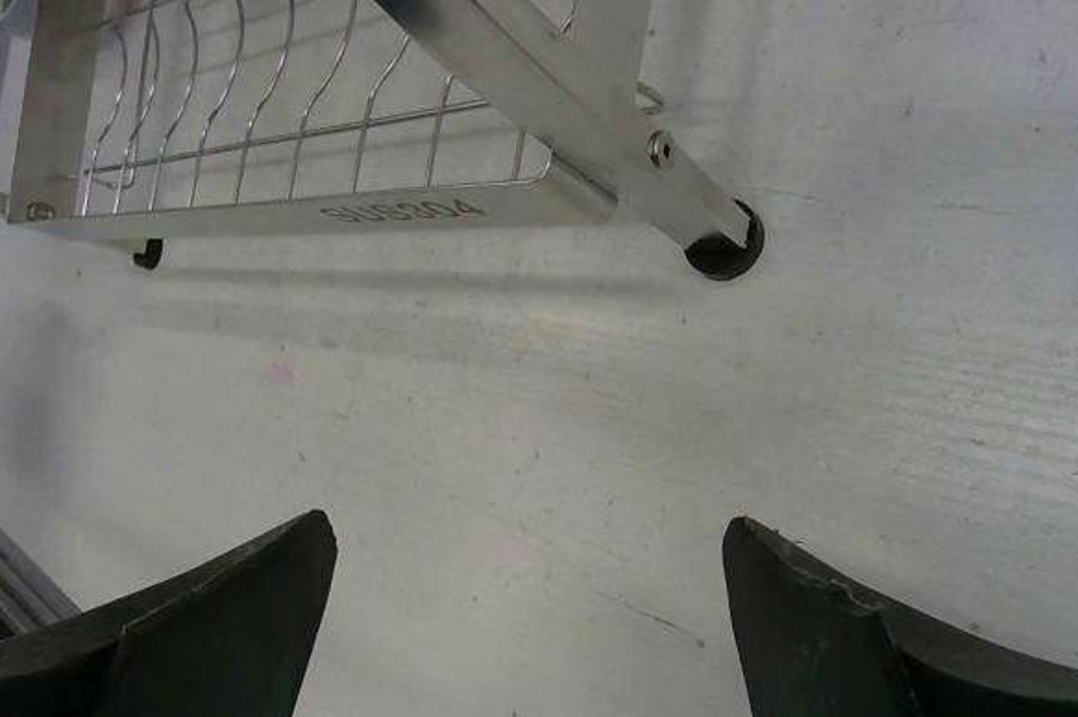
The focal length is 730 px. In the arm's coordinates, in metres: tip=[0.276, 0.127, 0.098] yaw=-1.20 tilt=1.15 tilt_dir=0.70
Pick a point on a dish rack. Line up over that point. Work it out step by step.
Dish rack: pixel (183, 119)
Where the gripper would land: (705, 545)
Error right in the picture ≈ -0.327 m
Error up in the picture ≈ 0.259 m
Picture right, in the arm's axes = (cos(yaw), sin(yaw)) = (cos(-1.20), sin(-1.20)) = (0.362, -0.932)
Picture up, in the arm's axes = (-sin(yaw), cos(yaw)) = (0.932, 0.362)
Move = error right * picture right + error up * picture up = -0.327 * (0.362, -0.932) + 0.259 * (0.932, 0.362) = (0.123, 0.399) m
New position = tip + move = (0.276, 0.127) + (0.123, 0.399) = (0.399, 0.526) m
Length of the move = sqrt(0.123^2 + 0.399^2) = 0.418 m
Already lined up (within 0.02 m)? 0.418 >= 0.02, so no
